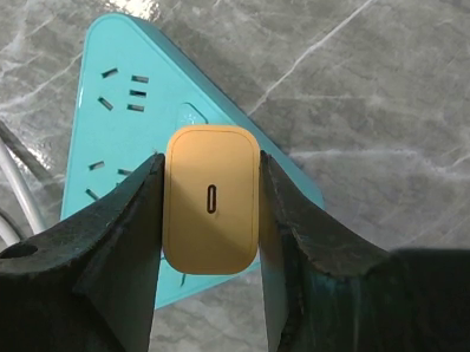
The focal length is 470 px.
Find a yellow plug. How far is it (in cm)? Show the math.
Pixel: (211, 188)
Opposite edges: (211, 125), (211, 273)
Span in pixels = 273 - 125 = 148 px
True span ≈ 4.2 cm
Distance = focal length × true span / span in pixels = 470 × 4.2 / 148 = 13.3 cm
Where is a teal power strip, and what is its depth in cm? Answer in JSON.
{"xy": [143, 90], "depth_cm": 20.3}
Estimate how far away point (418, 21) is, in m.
0.239
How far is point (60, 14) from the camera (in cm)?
23.3
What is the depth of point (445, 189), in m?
0.247
